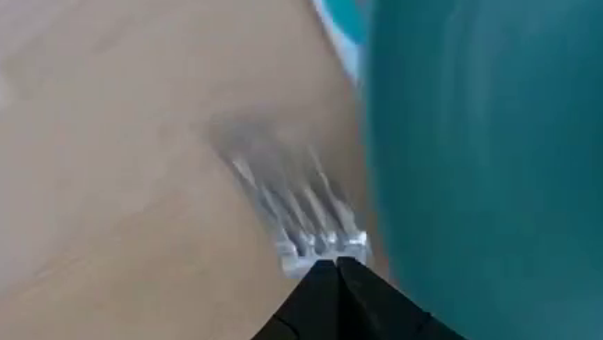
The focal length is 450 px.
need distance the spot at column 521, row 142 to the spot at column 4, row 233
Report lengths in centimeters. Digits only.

15.4

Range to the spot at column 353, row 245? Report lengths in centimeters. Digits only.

13.0

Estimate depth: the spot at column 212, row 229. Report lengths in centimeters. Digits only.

13.1

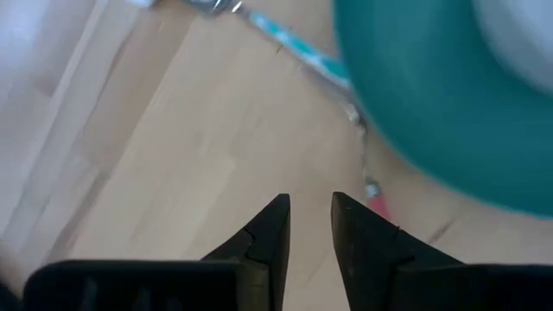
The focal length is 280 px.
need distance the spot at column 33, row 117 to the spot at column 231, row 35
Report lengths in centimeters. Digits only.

21.2

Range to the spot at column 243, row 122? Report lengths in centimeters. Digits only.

21.4

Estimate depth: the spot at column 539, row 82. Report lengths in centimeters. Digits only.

15.7

